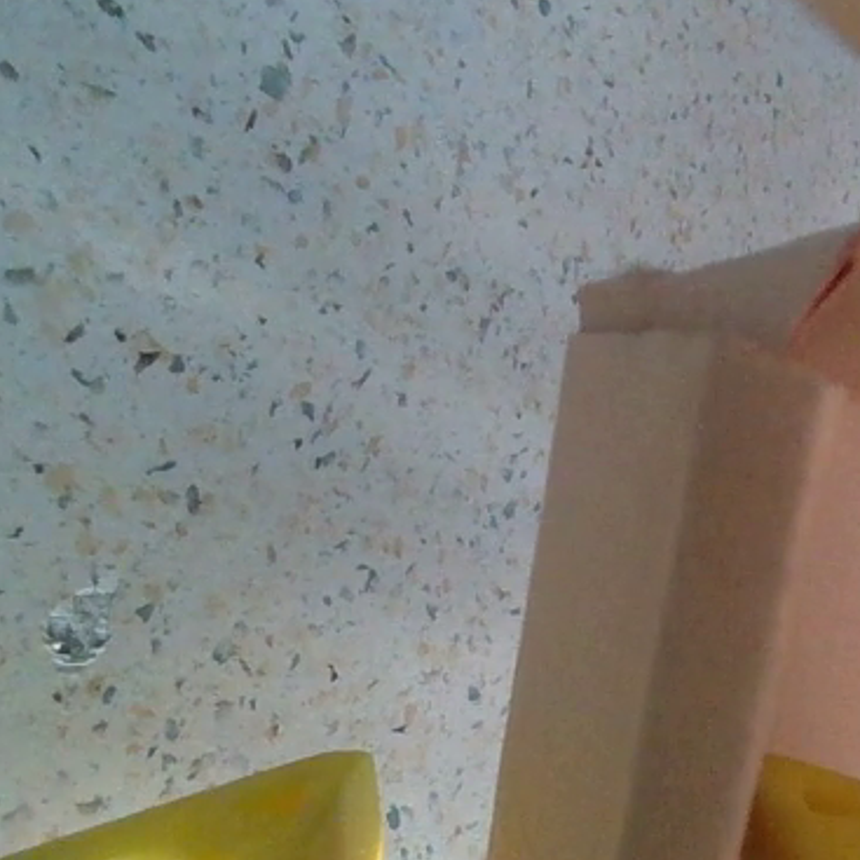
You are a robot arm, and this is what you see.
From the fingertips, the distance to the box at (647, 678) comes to 4 cm.
